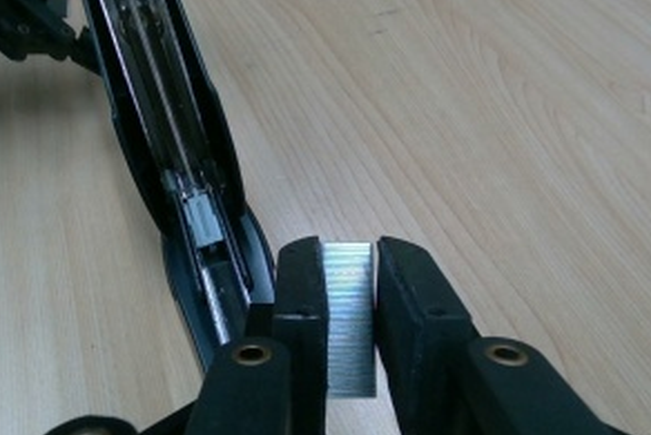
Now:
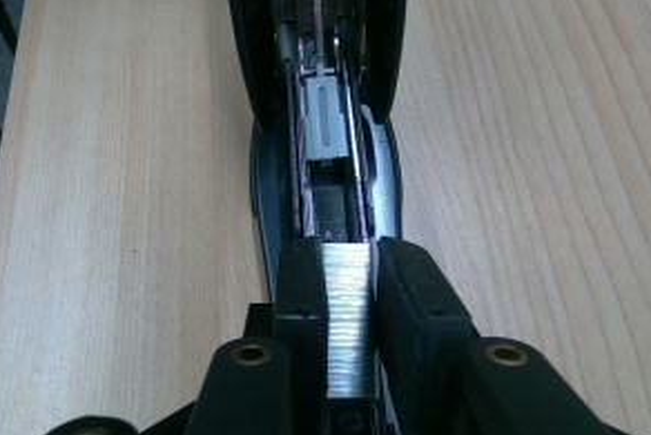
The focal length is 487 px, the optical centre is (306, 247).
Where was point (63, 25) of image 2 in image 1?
[2, 201]
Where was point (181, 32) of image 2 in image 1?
[95, 187]
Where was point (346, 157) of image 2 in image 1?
[222, 240]
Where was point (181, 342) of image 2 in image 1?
[140, 400]
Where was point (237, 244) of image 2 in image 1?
[167, 322]
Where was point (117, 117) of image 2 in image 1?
[58, 256]
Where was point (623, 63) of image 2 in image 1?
[399, 143]
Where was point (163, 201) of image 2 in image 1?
[107, 307]
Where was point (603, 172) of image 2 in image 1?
[401, 214]
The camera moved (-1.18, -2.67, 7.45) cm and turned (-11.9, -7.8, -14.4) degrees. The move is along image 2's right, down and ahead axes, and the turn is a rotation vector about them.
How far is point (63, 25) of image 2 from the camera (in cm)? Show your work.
Same point in image 1: (2, 201)
Lens distortion: small
Corrected for the turn = (2, 201) rotated by (11.9, 7.8, 14.4) degrees = (106, 37)
Shift in x = 106 - 63 = 43 px
Pixels from centre = 106 - 306 = -200 px
Depth = (focal length × move right - pixels from centre × move ahead) / shift = (487 × (-1.18) - (-200) × 7.45) / 43 = (-574.66 - (-1490)) / 43 = 915.34 / 43 = 21.3 cm
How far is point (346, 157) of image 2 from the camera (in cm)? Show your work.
Same point in image 1: (222, 240)
Lens distortion: small
Corrected for the turn = (222, 240) rotated by (11.9, 7.8, 14.4) degrees = (305, 126)
Shift in x = 305 - 346 = -41 px
Pixels from centre = 305 - 306 = -1 px
Depth = (focal length × move right - pixels from centre × move ahead) / shift = (487 × (-1.18) - (-1) × 7.45) / (-41) = (-574.66 - (-7.45)) / (-41) = -567.21 / (-41) = 13.8 cm
